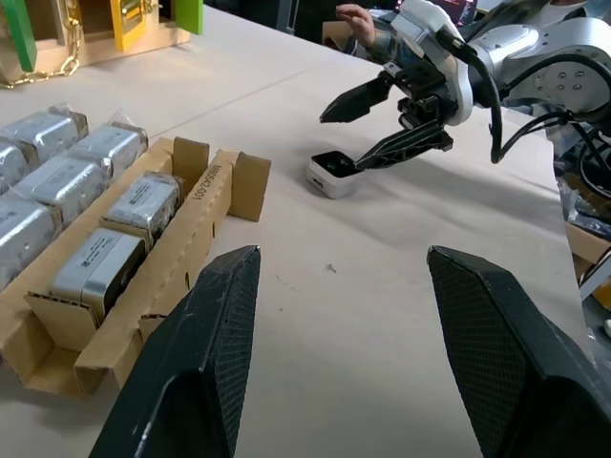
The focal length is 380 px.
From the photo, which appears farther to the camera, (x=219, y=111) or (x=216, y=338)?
(x=219, y=111)

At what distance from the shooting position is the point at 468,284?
0.080m

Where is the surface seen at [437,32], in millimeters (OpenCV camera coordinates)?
(97, -146, 279)

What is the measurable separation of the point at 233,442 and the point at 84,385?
0.361ft

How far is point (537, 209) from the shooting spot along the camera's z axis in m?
0.388

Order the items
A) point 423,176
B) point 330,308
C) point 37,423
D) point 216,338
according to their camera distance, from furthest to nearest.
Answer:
point 423,176, point 330,308, point 37,423, point 216,338

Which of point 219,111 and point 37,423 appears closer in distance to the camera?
point 37,423

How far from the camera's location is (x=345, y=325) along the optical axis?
0.717ft

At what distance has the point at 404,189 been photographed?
363mm

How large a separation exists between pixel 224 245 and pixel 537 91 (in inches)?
11.49

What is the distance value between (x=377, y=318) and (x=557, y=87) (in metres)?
0.255

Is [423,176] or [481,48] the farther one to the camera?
[423,176]

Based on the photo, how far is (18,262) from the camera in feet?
0.535

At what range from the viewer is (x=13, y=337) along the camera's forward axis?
0.143 metres

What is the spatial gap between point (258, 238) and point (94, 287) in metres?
0.125

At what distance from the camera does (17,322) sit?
5.71 inches

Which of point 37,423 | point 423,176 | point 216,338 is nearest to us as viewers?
point 216,338

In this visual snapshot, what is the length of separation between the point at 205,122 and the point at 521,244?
0.319 meters

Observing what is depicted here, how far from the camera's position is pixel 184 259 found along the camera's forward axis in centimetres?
19.7

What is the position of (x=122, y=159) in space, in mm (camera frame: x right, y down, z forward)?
(-118, -44, 241)

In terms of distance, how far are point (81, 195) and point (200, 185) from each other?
0.220 ft

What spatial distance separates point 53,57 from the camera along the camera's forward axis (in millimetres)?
391

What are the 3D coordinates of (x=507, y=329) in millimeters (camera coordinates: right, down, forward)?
(34, 17, 65)
